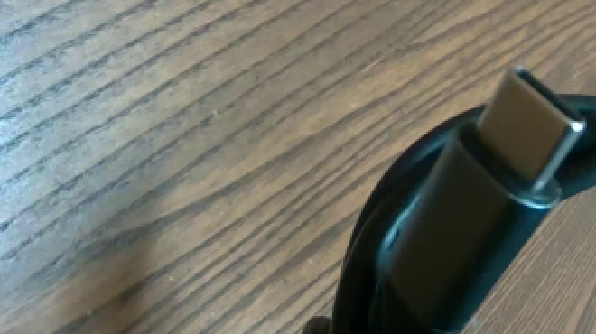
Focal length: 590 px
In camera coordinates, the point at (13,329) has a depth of 0.142m.
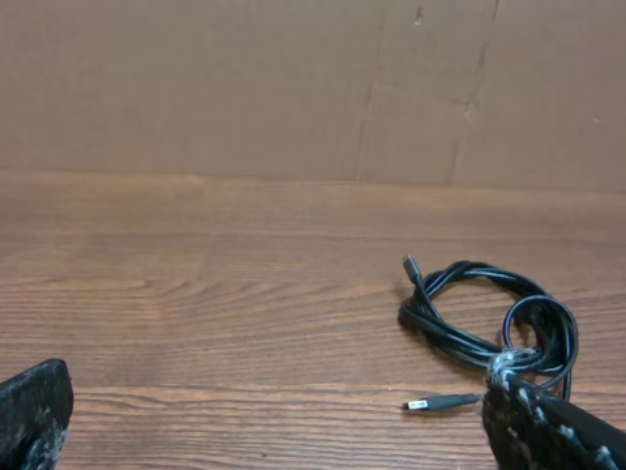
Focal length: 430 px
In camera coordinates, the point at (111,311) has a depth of 0.343m.
